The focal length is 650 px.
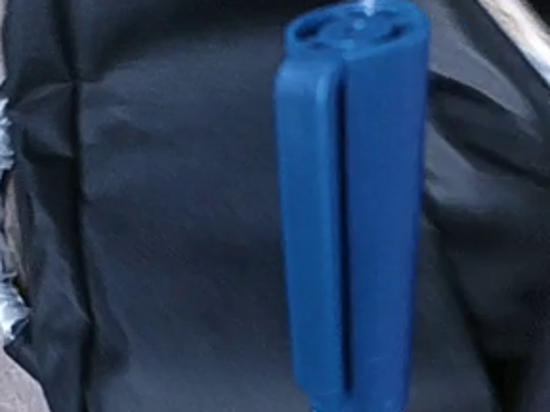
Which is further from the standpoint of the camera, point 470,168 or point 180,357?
point 470,168

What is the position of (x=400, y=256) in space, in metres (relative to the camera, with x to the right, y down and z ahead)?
(0.012, 0.005, 0.060)

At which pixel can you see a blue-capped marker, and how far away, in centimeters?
(352, 203), 5.6 centimeters

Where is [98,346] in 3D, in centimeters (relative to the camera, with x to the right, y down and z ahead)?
(-4.9, 3.8, 17.3)

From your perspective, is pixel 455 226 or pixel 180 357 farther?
pixel 455 226

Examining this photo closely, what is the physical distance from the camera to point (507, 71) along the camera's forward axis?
203 millimetres

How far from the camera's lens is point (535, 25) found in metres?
0.201

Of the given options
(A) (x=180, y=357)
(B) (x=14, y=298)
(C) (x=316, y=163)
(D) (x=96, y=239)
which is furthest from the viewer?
(B) (x=14, y=298)

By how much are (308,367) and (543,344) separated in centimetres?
10.0

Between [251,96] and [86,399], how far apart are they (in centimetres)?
10.5

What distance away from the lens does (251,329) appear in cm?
17.2

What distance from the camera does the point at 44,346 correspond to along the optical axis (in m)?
0.178

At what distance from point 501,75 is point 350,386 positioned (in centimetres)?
16.6

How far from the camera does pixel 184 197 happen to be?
19.9 cm

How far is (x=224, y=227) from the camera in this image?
193mm

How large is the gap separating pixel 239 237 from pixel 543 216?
0.096m

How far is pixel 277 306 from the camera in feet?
0.575

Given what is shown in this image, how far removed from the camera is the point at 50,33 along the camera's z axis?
20.4cm
